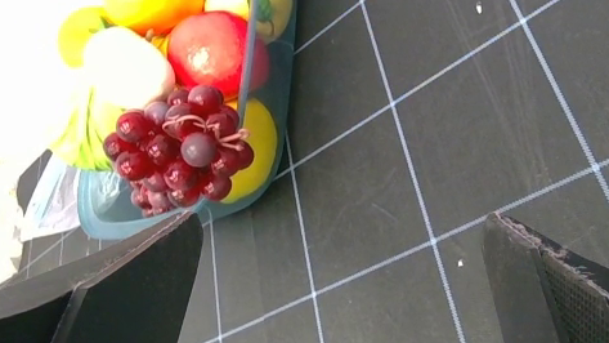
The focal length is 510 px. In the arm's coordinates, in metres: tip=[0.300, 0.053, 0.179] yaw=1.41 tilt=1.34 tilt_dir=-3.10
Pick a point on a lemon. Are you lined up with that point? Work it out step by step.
Lemon: at (259, 123)
Spot straight below the gripper: (545, 292)
Error right in the picture ≈ -0.178 m
Error up in the picture ≈ 0.135 m
Picture right, in the arm's axes = (cos(yaw), sin(yaw)) = (cos(1.41), sin(1.41)) = (0.160, 0.987)
Picture up, in the arm's axes = (-sin(yaw), cos(yaw)) = (-0.987, 0.160)
Move = error right * picture right + error up * picture up = -0.178 * (0.160, 0.987) + 0.135 * (-0.987, 0.160) = (-0.162, -0.154) m
Target = tip + move = (0.300, 0.053) + (-0.162, -0.154) = (0.138, -0.101) m
Distance to move = sqrt((-0.162)^2 + (-0.154)^2) = 0.224 m
Lined up (within 0.02 m)? 0.224 >= 0.02, so no
